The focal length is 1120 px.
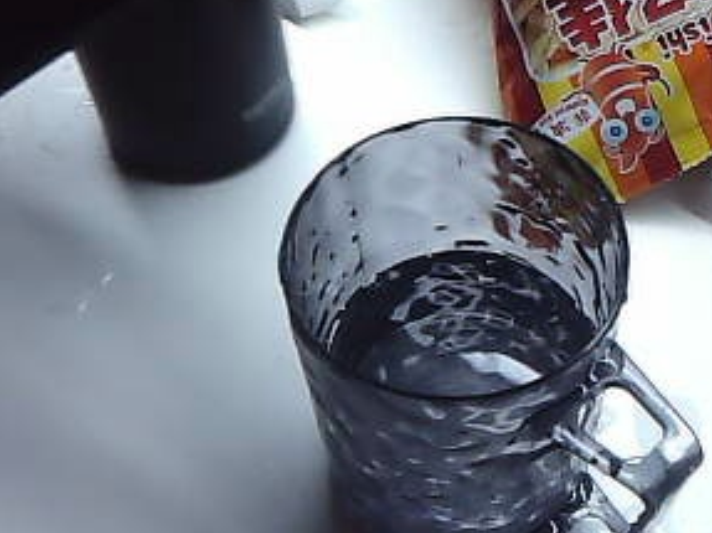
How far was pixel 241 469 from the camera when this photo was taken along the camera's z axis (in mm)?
327

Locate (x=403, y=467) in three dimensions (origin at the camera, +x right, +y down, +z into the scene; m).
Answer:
(0.011, 0.044, 0.256)

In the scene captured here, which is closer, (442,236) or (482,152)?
(482,152)

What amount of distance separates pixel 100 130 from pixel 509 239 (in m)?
0.173

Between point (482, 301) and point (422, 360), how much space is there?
25 mm

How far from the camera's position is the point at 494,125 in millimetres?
262

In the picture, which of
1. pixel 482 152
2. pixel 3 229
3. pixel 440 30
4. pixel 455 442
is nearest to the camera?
pixel 455 442

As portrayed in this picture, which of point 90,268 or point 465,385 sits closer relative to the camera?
point 465,385

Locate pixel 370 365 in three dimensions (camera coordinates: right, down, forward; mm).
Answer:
(4, 28, 320)

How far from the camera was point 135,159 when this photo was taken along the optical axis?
38.2 centimetres

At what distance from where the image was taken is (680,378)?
329 mm

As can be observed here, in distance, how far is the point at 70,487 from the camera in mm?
330

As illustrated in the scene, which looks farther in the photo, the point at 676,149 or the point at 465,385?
the point at 676,149

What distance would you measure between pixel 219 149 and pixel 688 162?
15.1 cm

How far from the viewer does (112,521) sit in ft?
1.059

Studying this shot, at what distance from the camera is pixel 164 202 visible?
38.4 centimetres

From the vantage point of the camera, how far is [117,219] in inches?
15.02

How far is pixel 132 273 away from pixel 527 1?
154 millimetres

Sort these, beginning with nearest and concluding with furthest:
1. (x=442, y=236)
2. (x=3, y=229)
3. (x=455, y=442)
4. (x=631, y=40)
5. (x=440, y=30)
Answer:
(x=455, y=442)
(x=442, y=236)
(x=631, y=40)
(x=3, y=229)
(x=440, y=30)

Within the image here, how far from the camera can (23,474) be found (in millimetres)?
333

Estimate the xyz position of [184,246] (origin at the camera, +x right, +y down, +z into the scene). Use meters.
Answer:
(-0.054, -0.007, 0.372)

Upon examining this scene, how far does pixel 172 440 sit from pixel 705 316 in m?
0.161

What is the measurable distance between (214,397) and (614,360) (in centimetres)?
14.1
